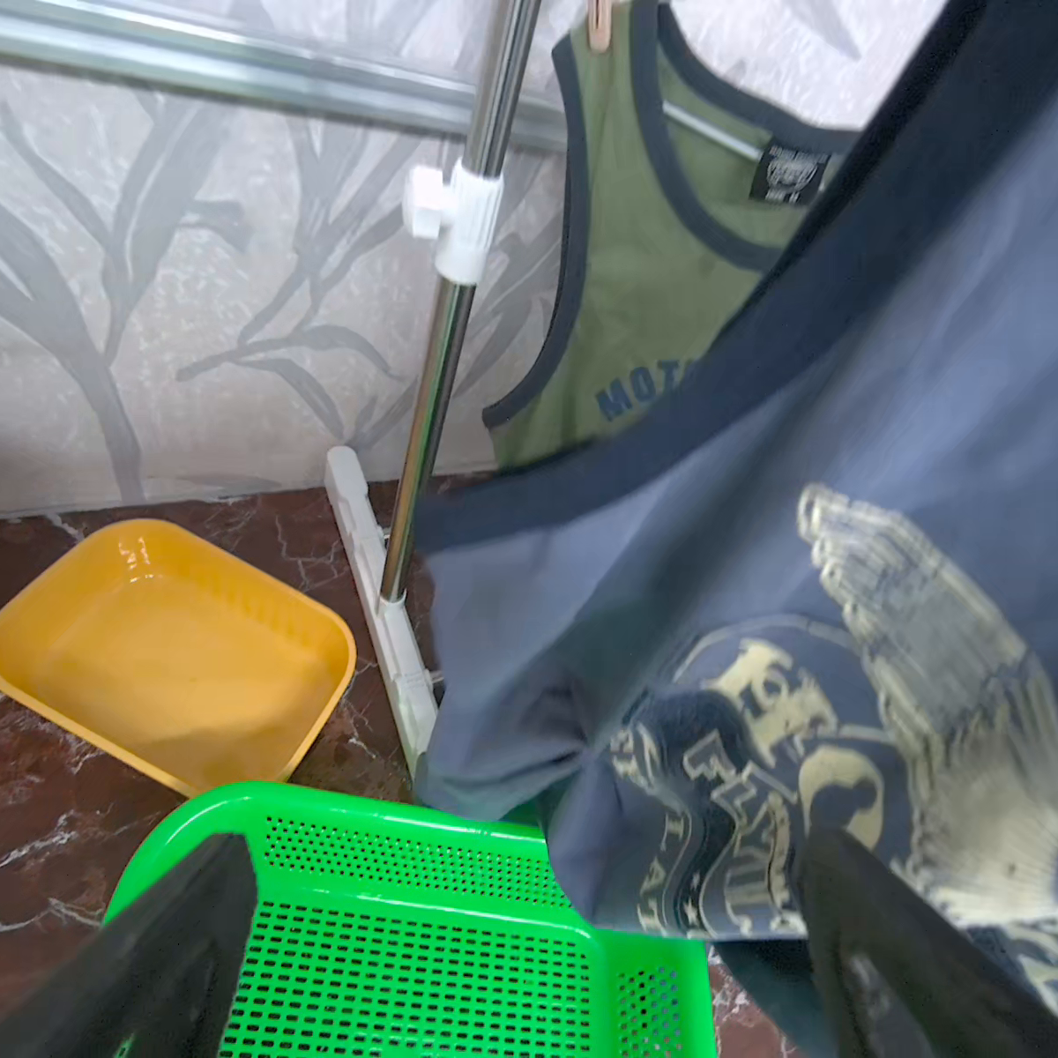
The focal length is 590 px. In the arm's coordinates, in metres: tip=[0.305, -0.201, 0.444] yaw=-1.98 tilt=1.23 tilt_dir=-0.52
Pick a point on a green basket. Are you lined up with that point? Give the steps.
Green basket: pixel (419, 945)
Where the gripper would land if lowered vertically: (334, 1046)
Gap right in the image: about 0.049 m
Gap up in the image: about 0.055 m
Image right, in the arm's axes = (cos(yaw), sin(yaw)) = (cos(-1.98), sin(-1.98)) = (-0.398, -0.917)
Image up, in the arm's axes = (-sin(yaw), cos(yaw)) = (0.917, -0.398)
Move = gap right * image right + gap up * image up = 0.049 * (-0.398, -0.917) + 0.055 * (0.917, -0.398) = (0.031, -0.067) m
Target = tip + move = (0.305, -0.201) + (0.031, -0.067) = (0.336, -0.268) m
Length of the move = sqrt(0.031^2 + (-0.067)^2) = 0.074 m
Lined up (within 0.02 m)? 0.074 >= 0.02, so no
